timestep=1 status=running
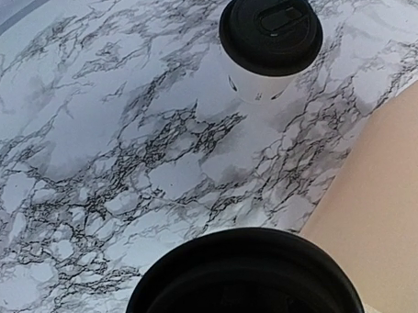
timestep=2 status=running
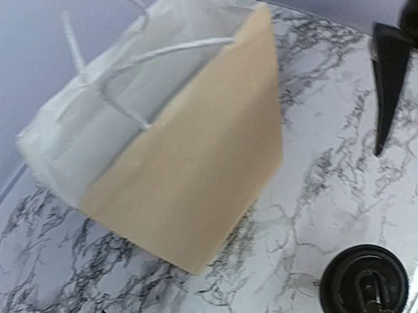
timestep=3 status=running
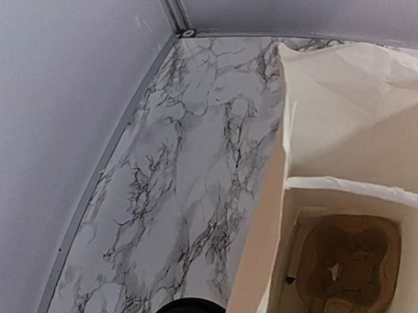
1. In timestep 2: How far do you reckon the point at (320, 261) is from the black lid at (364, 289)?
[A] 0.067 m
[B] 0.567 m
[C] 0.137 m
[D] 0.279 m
C
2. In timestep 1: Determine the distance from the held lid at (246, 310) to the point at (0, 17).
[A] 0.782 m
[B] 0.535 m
B
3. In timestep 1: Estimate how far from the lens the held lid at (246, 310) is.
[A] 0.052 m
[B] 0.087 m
B
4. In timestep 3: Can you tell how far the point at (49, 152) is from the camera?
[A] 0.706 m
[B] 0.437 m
B
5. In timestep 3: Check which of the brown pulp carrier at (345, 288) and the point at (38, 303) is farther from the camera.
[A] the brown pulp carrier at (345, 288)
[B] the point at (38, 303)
B
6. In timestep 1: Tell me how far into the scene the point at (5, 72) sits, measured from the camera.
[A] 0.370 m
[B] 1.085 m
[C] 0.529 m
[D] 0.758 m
A
